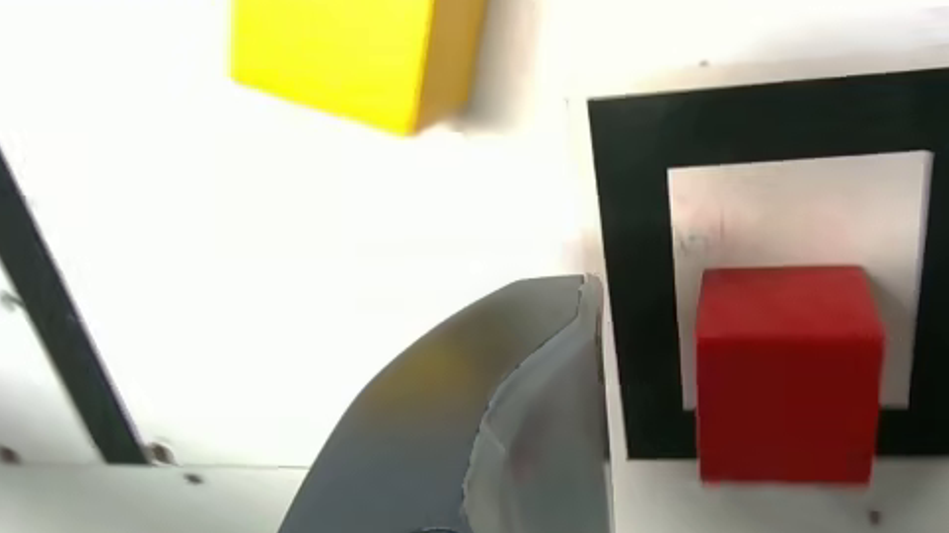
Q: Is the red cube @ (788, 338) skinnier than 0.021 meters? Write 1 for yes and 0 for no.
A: 0
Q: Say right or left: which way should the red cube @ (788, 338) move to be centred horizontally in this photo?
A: left
